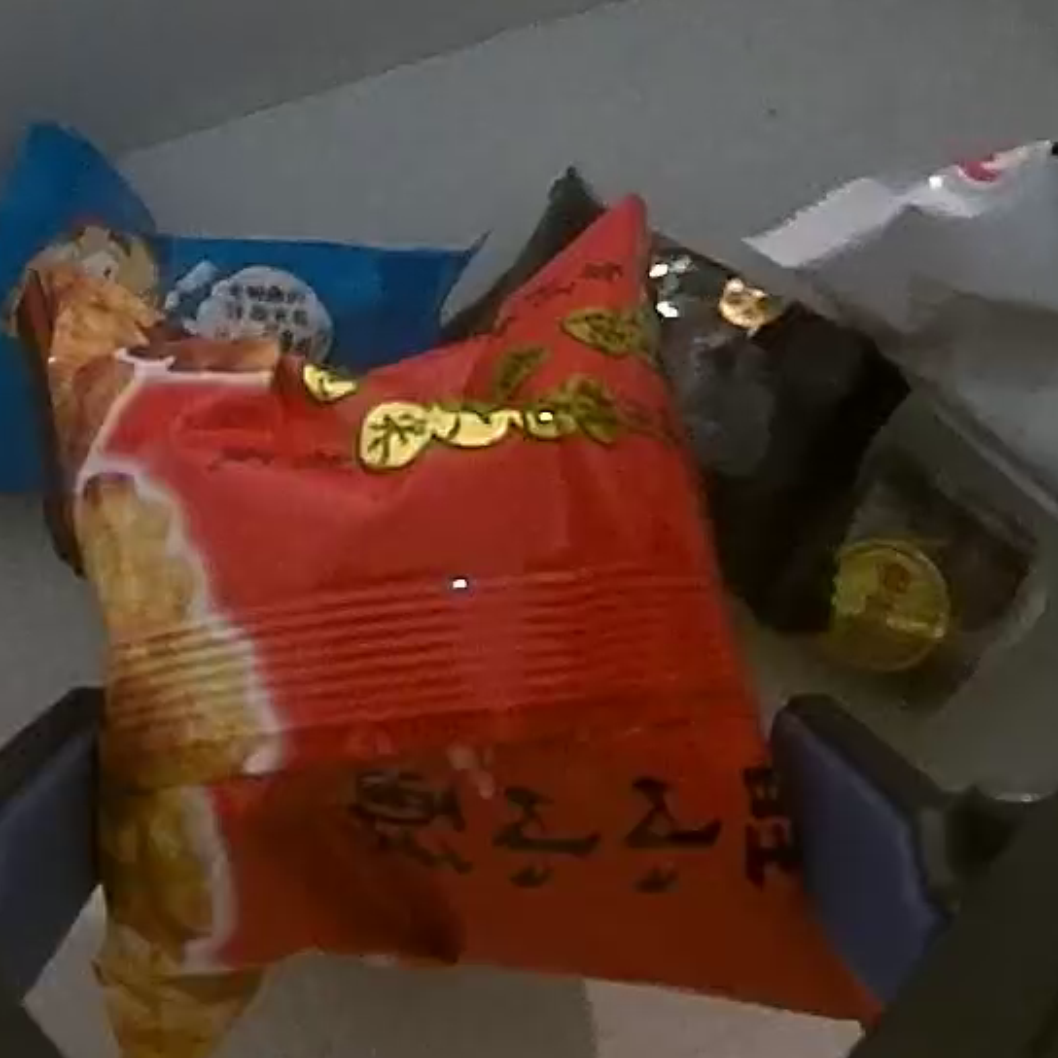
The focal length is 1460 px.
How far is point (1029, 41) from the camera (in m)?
0.271
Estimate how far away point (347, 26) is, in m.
0.245
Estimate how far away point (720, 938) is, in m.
0.127
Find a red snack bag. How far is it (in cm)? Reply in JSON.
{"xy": [421, 675], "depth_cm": 12.0}
